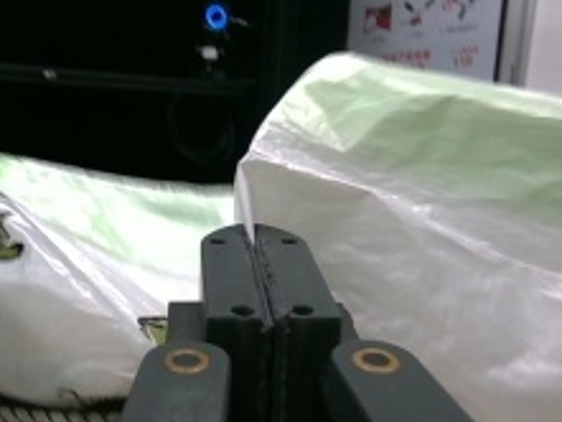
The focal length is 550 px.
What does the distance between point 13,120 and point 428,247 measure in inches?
52.55

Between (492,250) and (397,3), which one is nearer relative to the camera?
(492,250)

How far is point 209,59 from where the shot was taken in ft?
5.287

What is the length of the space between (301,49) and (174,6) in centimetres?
39.2

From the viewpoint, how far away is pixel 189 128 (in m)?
1.647

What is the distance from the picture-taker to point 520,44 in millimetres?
1498

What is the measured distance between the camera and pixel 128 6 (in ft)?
4.667

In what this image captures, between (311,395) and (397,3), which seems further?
(397,3)

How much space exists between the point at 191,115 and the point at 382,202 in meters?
1.544

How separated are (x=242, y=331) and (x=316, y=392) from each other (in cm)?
1.4

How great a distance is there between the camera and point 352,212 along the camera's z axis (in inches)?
6.06

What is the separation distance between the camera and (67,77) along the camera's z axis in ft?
4.341

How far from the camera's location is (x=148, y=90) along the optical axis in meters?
1.481

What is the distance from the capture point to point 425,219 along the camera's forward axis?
0.156 meters

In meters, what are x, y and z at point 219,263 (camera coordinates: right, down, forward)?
(-0.011, 0.010, 0.101)

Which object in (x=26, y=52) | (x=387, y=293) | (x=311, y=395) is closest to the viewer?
(x=311, y=395)

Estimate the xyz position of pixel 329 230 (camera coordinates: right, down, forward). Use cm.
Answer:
(1.2, 0.5, 15.2)

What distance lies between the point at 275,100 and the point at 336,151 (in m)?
1.529

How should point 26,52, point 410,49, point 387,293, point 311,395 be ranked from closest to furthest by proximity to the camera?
1. point 311,395
2. point 387,293
3. point 26,52
4. point 410,49

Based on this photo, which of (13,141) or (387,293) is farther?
(13,141)

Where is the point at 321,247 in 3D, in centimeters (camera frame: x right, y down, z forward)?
(1.0, 1.0, 15.1)

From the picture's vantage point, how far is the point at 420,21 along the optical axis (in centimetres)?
167.5

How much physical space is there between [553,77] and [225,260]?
1.548 meters
